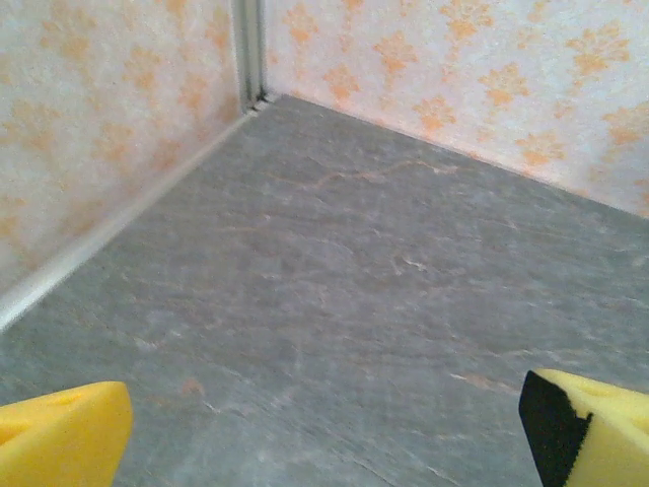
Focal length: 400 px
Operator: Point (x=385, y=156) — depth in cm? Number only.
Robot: 53.3
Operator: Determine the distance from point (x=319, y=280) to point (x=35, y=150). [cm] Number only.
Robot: 30.7
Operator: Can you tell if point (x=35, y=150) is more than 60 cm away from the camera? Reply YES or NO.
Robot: NO.
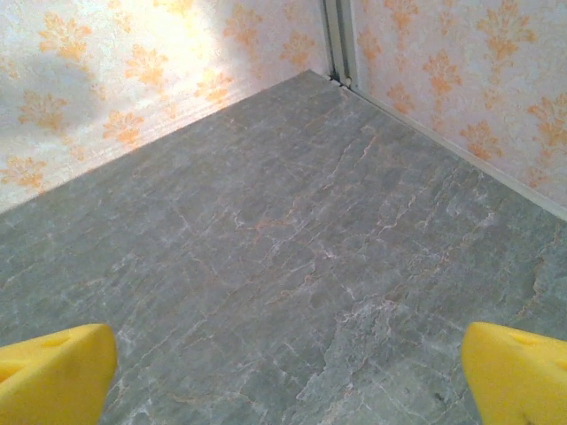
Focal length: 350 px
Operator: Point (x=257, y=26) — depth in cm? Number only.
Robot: 49.2
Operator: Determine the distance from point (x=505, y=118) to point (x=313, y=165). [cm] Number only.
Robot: 20.1
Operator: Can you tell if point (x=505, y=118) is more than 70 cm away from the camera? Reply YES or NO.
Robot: NO.
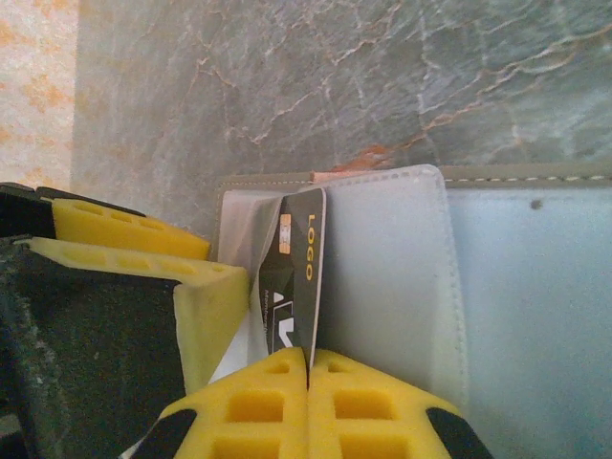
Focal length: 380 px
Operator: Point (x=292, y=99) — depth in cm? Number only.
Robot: 12.6
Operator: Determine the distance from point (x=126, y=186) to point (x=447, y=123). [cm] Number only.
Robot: 26.9
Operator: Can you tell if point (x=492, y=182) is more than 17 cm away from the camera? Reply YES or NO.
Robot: NO.
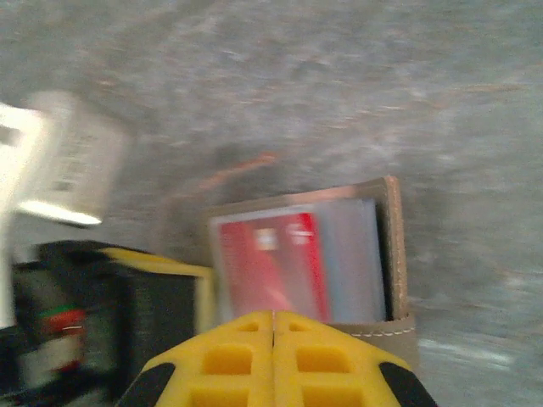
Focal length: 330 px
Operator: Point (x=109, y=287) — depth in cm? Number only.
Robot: 11.6
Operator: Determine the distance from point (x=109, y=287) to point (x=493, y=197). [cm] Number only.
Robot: 15.8
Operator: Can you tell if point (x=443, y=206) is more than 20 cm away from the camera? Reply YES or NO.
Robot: NO.
